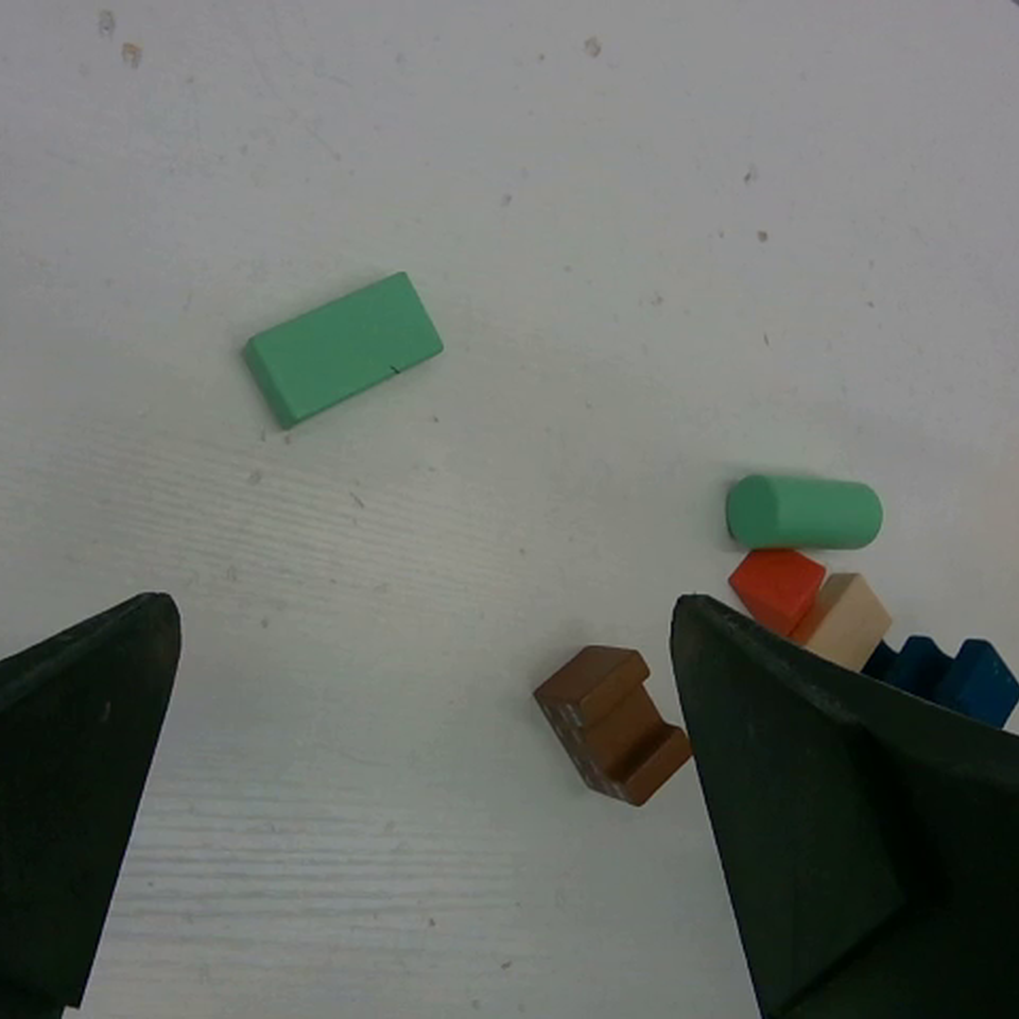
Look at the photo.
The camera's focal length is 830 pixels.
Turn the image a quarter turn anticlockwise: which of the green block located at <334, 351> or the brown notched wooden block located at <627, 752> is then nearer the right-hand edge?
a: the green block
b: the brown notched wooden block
b: the brown notched wooden block
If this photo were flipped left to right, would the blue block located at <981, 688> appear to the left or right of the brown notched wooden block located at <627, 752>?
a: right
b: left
b: left
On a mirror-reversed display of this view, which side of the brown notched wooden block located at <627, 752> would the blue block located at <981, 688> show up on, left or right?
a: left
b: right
a: left
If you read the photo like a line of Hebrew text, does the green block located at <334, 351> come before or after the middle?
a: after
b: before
a: after
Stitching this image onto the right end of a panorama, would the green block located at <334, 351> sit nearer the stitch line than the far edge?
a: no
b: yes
b: yes
